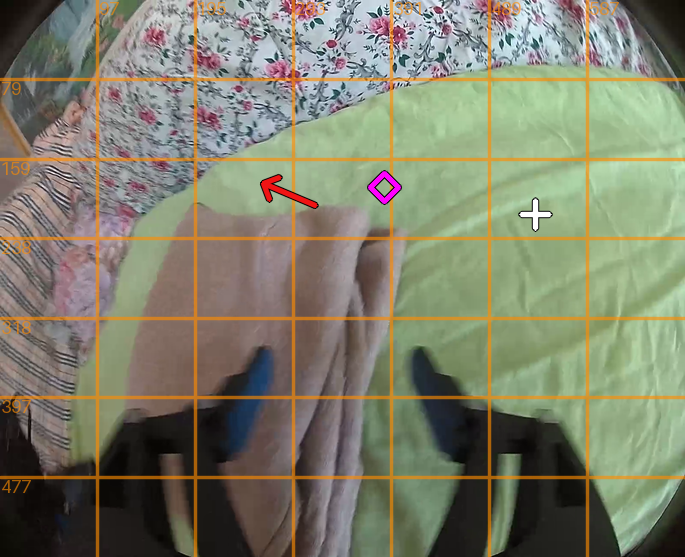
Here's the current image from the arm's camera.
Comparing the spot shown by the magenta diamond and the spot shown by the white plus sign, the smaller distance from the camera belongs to the spot shown by the white plus sign.
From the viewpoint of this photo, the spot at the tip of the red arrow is three hundred one millimetres away.
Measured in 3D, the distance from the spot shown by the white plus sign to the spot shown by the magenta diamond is one hundred thirty millimetres.
